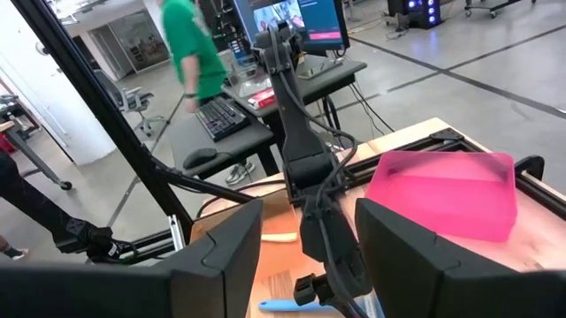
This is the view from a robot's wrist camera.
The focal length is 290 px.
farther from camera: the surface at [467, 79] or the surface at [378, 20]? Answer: Seen from the camera, of the surface at [467, 79] and the surface at [378, 20] the further one is the surface at [378, 20].
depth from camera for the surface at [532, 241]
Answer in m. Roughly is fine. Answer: The camera's distance to the surface at [532, 241] comes out to 0.5 m.
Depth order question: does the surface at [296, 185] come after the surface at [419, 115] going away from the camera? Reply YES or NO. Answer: NO
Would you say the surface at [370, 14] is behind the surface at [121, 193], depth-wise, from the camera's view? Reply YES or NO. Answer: YES
